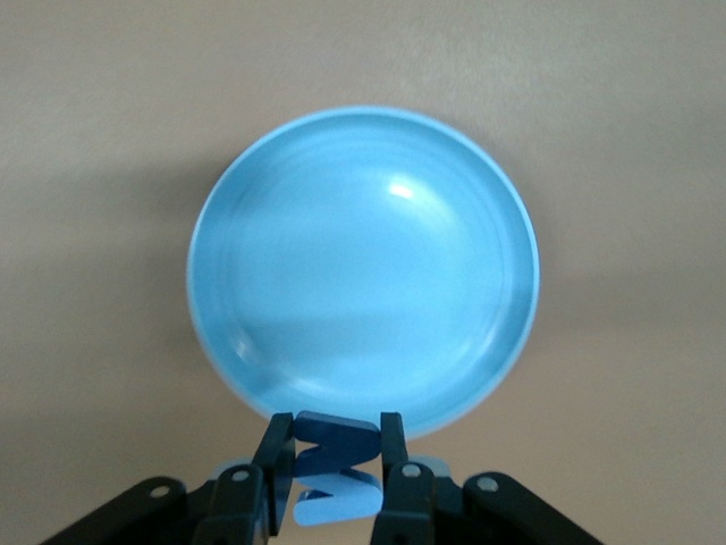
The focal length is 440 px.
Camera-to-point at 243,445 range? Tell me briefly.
The depth is 12.1 in.
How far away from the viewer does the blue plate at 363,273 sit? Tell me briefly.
That's 10.4 in.
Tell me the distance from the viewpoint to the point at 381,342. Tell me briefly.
10.9 in.
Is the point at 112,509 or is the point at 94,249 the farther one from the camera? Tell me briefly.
That would be the point at 94,249.
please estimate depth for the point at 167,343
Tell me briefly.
The point at 167,343 sits about 11.2 in away.
